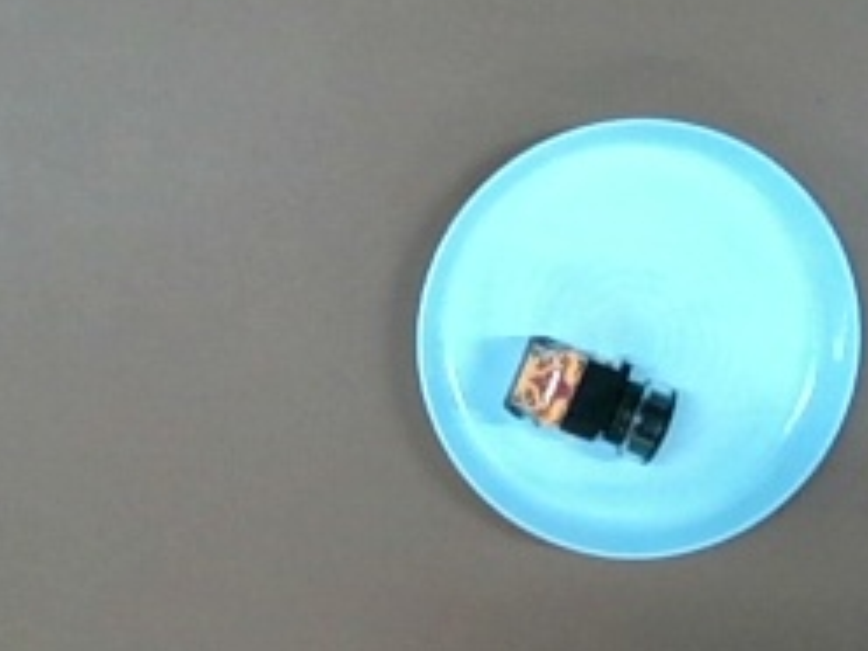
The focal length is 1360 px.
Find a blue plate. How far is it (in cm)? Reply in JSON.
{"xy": [656, 243], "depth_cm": 58.1}
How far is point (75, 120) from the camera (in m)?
0.59
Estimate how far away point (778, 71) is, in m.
0.58
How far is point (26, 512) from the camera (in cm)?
60.5
